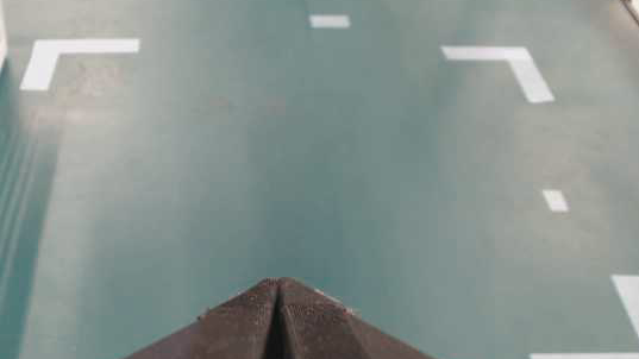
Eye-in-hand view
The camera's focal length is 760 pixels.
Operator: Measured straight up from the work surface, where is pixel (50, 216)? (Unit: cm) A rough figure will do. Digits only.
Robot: 0
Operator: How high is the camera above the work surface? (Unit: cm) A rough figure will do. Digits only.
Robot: 27
